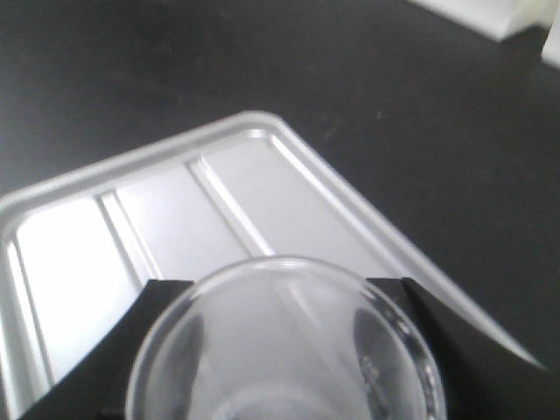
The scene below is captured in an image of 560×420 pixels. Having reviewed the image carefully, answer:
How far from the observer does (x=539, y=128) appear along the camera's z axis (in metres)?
0.259

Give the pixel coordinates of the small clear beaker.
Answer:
[284, 351]

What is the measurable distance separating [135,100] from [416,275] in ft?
0.660

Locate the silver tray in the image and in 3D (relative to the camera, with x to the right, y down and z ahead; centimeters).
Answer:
(176, 211), at (-4.9, 0.8, 20.6)

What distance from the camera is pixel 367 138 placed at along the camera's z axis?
25.0 centimetres

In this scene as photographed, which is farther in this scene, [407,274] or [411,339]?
[407,274]

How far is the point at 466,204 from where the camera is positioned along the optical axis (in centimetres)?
21.4

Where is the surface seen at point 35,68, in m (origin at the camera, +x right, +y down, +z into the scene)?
(-0.171, -0.089, 0.308)

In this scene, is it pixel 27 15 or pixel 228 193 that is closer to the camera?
pixel 228 193

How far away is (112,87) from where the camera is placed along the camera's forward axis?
0.289 metres

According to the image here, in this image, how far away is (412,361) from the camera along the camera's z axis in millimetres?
87

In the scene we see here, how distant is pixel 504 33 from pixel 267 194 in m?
0.224

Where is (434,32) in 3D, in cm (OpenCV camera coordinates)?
(12.0, -12.6, 33.9)

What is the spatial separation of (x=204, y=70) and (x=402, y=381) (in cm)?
26.1

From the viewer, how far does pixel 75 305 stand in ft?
0.563

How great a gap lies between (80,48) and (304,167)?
21.3 cm

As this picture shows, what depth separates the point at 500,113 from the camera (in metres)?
0.269

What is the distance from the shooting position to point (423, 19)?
13.97 inches

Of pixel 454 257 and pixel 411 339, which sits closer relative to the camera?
pixel 411 339
